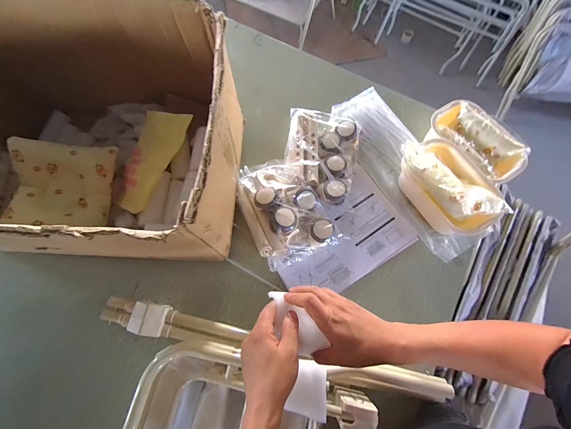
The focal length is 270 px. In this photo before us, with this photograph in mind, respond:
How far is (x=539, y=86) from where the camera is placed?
1.464 m

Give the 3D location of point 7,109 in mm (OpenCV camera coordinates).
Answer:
(-583, -219, 570)

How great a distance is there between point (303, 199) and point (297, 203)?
0.060ft

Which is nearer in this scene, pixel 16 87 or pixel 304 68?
pixel 16 87

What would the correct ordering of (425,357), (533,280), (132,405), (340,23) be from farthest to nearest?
(340,23)
(533,280)
(132,405)
(425,357)

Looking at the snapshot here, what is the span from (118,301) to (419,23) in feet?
7.492

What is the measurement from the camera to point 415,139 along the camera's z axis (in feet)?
2.196

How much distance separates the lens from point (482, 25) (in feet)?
5.629

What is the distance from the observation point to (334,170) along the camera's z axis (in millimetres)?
589

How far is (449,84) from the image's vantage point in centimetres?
179.5

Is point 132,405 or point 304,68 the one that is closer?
point 132,405

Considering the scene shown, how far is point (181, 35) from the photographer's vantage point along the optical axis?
17.83 inches

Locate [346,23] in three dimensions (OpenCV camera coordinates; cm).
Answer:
(44.4, -139.7, 198.3)

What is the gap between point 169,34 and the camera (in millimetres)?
457

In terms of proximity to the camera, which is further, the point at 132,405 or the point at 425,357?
the point at 132,405

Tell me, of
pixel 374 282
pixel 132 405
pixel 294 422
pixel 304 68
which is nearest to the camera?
pixel 132 405

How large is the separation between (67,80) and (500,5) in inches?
91.74

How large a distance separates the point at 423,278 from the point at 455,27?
1.980 metres

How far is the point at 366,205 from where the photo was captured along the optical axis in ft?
2.011

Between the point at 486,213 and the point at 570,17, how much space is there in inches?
69.84

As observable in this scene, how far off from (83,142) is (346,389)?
2.369ft

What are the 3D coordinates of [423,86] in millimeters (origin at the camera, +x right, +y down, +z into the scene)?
(928, -862, 1831)

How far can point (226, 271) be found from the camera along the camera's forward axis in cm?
55.5
